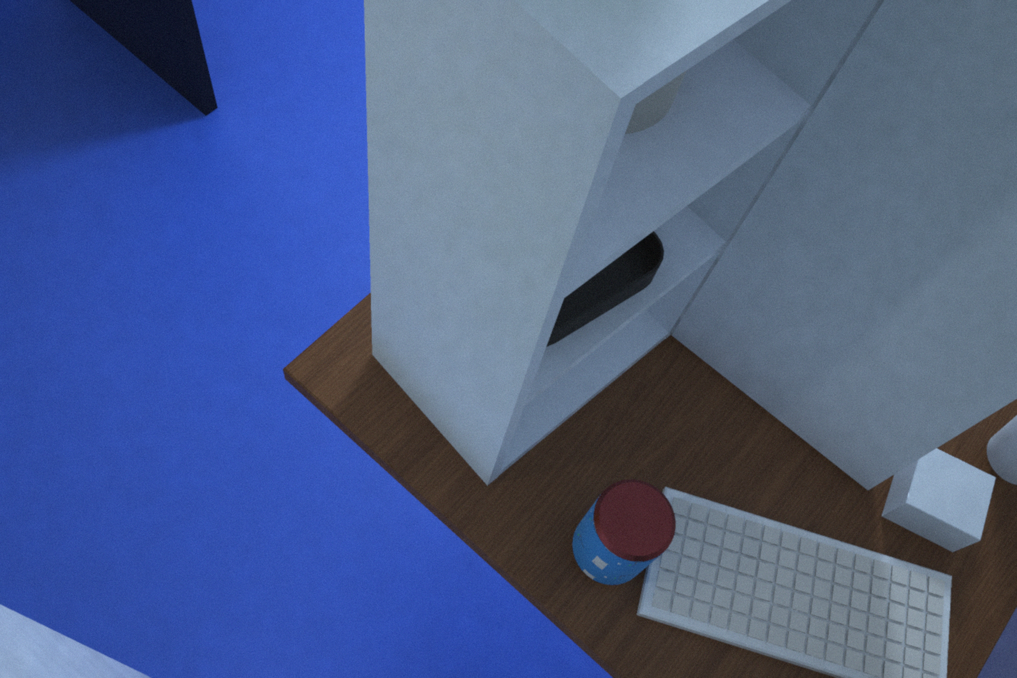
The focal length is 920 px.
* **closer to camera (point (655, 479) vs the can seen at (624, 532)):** The can seen at (624, 532)
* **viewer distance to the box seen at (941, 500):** 914 millimeters
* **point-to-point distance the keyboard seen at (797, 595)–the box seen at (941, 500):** 177 millimeters
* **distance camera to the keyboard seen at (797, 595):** 888 millimeters
